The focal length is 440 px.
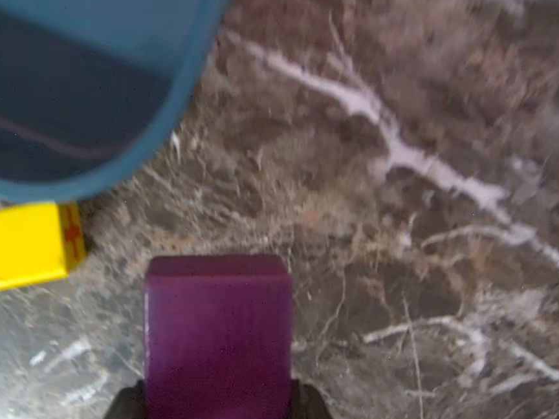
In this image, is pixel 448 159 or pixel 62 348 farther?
pixel 448 159

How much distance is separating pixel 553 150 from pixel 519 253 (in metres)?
0.05

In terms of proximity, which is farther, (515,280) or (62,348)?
(515,280)

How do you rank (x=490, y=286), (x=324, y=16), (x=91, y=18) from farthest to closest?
(x=490, y=286)
(x=324, y=16)
(x=91, y=18)

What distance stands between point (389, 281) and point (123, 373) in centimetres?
12.7

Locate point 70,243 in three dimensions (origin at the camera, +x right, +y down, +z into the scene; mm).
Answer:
(-85, 13, 168)

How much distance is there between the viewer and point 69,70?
0.18 m

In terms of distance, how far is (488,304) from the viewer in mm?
224

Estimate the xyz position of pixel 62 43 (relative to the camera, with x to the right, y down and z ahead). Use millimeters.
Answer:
(-98, -69, 177)

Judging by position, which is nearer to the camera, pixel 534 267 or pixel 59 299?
pixel 59 299

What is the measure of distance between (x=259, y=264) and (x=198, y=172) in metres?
0.11

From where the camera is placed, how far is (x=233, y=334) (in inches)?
3.45

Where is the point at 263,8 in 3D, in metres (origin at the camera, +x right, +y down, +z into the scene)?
(-0.008, -0.087, 0.196)

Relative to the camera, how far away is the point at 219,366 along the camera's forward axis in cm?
8.7

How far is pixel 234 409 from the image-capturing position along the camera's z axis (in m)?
0.09

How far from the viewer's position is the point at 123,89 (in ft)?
0.60

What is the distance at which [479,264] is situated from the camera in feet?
0.73

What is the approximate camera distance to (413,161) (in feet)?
0.70

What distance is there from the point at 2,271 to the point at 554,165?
0.25 m

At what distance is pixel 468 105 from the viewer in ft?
0.71

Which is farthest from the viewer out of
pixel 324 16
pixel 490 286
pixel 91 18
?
pixel 490 286

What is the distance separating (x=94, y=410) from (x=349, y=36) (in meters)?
0.20
